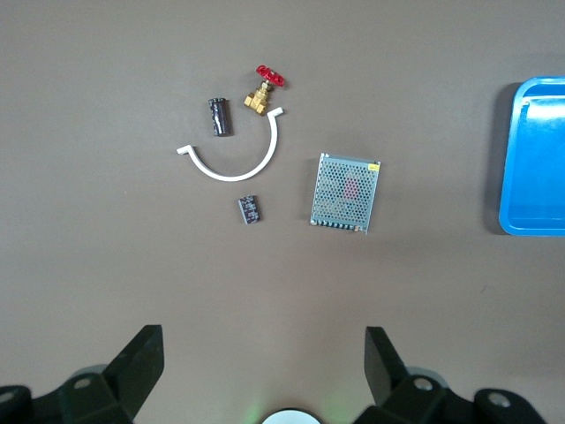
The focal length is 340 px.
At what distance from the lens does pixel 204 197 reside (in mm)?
639

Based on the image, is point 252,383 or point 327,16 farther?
point 252,383

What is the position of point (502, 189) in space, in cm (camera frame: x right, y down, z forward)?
(37.4, -4.5, 58.4)

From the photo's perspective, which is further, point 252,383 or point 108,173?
point 252,383

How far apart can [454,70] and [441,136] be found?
11.1 cm

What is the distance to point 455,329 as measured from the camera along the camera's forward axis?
66.7cm

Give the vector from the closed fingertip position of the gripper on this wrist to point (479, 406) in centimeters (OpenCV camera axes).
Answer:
(6.5, -0.9, -7.0)

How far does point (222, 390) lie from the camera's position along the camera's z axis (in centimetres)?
71.5

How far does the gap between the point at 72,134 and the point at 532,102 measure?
82.0 cm

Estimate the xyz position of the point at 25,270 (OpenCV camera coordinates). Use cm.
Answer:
(-52.4, 11.1, 68.3)

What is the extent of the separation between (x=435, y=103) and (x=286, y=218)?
33.1 centimetres

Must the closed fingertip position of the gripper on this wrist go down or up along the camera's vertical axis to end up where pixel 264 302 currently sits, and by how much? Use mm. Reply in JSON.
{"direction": "down", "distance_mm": 108}

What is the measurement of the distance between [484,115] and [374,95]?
19.4 cm

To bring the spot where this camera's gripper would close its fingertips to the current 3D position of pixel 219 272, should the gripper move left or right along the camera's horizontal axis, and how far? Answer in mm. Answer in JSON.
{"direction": "left", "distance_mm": 118}

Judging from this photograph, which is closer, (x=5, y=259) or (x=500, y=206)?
(x=500, y=206)

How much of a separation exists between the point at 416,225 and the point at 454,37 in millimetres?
326

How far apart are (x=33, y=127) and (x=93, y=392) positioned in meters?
0.701

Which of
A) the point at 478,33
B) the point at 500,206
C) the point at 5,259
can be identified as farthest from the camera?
the point at 5,259

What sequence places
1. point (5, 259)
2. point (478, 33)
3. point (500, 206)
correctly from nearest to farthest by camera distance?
point (478, 33)
point (500, 206)
point (5, 259)

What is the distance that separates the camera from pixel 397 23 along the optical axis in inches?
22.39

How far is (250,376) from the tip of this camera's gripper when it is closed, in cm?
60.9

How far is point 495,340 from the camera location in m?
0.668

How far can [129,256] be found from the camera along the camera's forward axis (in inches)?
26.28

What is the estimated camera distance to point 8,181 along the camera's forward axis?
25.54 inches

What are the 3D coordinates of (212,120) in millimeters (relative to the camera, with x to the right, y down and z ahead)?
(-131, -170, 612)

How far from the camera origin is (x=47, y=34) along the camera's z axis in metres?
0.596

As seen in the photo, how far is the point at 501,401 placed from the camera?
0.094 meters
